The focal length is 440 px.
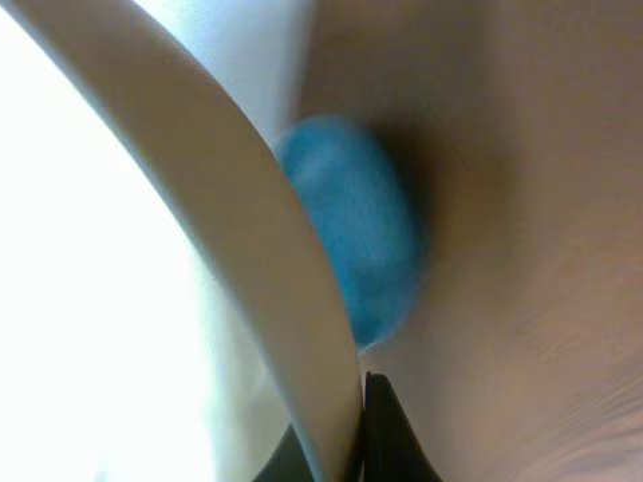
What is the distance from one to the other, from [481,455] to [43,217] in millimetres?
345

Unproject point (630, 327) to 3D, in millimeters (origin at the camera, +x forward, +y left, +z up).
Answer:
(219, -162, -45)

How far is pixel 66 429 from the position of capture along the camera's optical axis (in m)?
0.141

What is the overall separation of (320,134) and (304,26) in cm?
11.7

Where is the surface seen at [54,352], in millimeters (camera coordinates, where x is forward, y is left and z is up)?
(131, 79, -33)

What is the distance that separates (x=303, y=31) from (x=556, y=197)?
277 mm

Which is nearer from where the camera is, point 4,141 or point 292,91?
point 4,141

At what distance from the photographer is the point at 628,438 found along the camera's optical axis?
23.4cm

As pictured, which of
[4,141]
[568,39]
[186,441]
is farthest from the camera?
[568,39]

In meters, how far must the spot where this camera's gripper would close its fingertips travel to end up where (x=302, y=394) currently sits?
0.032

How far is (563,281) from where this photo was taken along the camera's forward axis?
245 mm

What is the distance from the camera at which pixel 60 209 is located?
0.112 meters

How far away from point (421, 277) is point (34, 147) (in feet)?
0.942

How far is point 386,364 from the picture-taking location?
0.416m

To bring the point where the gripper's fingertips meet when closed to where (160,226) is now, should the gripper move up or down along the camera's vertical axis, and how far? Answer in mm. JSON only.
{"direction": "up", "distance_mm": 38}

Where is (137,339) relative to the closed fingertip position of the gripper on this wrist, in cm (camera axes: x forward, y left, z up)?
(3.1, 5.6, 0.6)

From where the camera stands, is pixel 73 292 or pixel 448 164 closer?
pixel 73 292

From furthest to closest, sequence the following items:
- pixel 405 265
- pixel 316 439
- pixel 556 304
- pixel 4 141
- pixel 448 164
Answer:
pixel 405 265, pixel 448 164, pixel 556 304, pixel 4 141, pixel 316 439

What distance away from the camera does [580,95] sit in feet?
0.702

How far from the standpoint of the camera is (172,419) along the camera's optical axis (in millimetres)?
131

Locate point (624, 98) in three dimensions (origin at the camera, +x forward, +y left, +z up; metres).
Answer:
(0.198, -0.144, 0.068)

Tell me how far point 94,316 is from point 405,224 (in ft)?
0.773

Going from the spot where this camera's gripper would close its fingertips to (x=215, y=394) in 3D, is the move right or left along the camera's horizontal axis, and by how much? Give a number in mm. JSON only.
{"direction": "left", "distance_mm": 34}

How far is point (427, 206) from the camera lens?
0.321 meters

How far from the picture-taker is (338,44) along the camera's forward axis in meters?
0.364

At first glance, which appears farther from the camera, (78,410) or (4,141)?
(78,410)

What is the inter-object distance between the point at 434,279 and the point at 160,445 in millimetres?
244
